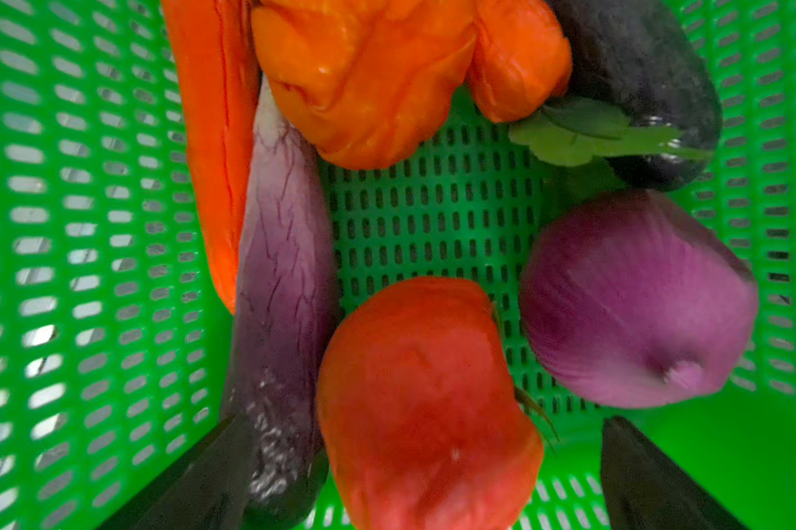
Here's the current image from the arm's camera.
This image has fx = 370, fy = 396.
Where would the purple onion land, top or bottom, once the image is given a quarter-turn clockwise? Bottom.
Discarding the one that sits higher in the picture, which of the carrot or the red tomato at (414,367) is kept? The red tomato.
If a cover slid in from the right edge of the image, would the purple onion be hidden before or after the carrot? Before.
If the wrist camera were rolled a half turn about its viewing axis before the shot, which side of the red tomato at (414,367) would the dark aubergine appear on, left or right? Left.
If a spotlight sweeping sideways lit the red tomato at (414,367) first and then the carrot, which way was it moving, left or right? Left.
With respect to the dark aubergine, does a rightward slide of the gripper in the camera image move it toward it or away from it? Toward it.
